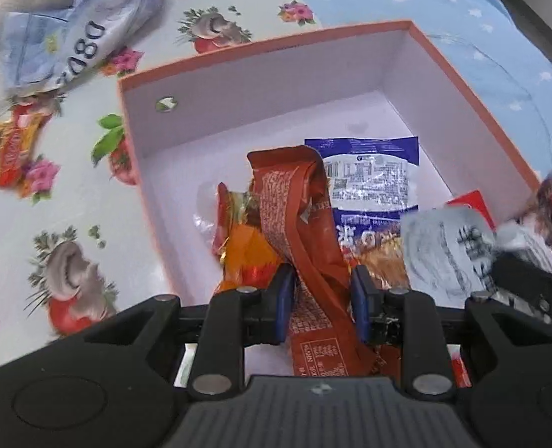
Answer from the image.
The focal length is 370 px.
Check if pixel (504, 239) is closer to camera than pixel (43, 217).
yes

Guess how far pixel (79, 203) is from the lens. I need it in m. Round it.
0.35 meters

Compared with pixel (156, 85), is pixel (172, 144) closer to the camera?
no

